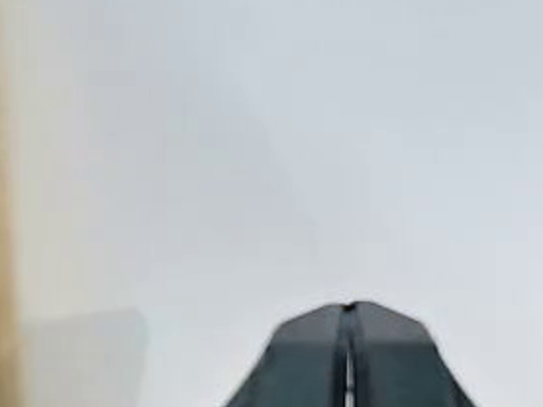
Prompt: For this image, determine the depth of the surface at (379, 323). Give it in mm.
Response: Roughly 84 mm

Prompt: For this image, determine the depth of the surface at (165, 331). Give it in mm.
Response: Roughly 121 mm

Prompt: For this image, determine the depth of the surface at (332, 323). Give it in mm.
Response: Roughly 87 mm

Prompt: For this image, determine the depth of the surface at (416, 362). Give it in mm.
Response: Roughly 74 mm

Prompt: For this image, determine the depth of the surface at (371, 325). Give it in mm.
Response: Roughly 83 mm

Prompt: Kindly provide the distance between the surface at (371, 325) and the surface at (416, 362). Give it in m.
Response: Roughly 0.011 m

